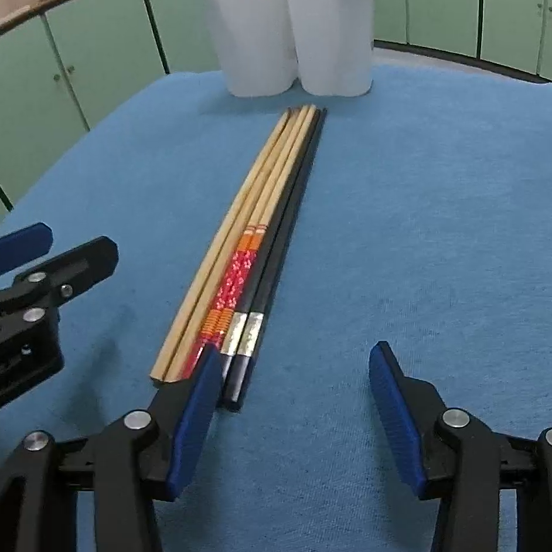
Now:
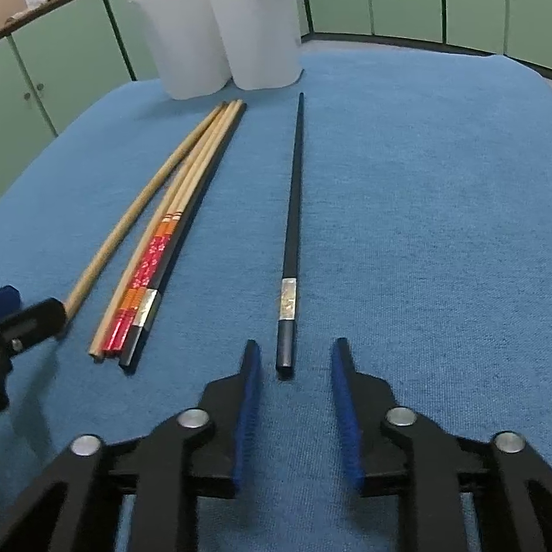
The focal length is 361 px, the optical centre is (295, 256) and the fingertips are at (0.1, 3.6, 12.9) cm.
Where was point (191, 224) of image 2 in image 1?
[283, 243]
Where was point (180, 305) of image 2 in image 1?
[278, 333]
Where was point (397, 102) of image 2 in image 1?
[476, 129]
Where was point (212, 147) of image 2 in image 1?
[291, 155]
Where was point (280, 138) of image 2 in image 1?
[362, 157]
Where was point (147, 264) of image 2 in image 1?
[232, 282]
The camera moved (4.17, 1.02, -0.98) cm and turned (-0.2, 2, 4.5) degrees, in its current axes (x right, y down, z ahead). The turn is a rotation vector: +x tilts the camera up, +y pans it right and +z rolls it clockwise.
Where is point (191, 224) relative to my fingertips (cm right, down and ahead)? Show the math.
In image 1: (283, 243)
Lens distortion: small
With the camera's turn undone = (283, 243) rotated by (0.2, -2, -4.5) degrees = (269, 243)
Shift in x = 269 - 191 = 78 px
Pixels from centre = 269 - 295 = -26 px
Depth = (focal length * move right - pixels from centre * move ahead) / shift = (361 * 4.17 - (-26) * (-0.98)) / 78 = (1505.37 - 25.48) / 78 = 1479.89 / 78 = 19.0 cm
Right of the camera ~ -5.7 cm
Down from the camera ~ -1.7 cm
From the fingertips = (right, down, depth) - fingertips = (-5.7, -1.7, 19.0) - (0.1, 3.6, 12.9) = (-5.8, -5.3, 6.1) cm
Between the fingers? no
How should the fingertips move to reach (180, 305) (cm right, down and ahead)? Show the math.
In image 1: (278, 333)
Lens distortion: small
With the camera's turn undone = (278, 333) rotated by (0.2, -2, -4.5) degrees = (271, 333)
Shift in x = 271 - 180 = 91 px
Pixels from centre = 271 - 295 = -24 px
Depth = (focal length * move right - pixels from centre * move ahead) / shift = (361 * 4.17 - (-24) * (-0.98)) / 91 = (1505.37 - 23.52) / 91 = 1481.85 / 91 = 16.3 cm
Right of the camera ~ -5.5 cm
Down from the camera ~ 2.3 cm
From the fingertips = (right, down, depth) - fingertips = (-5.5, 2.3, 16.3) - (0.1, 3.6, 12.9) = (-5.6, -1.3, 3.4) cm
Between the fingers? no
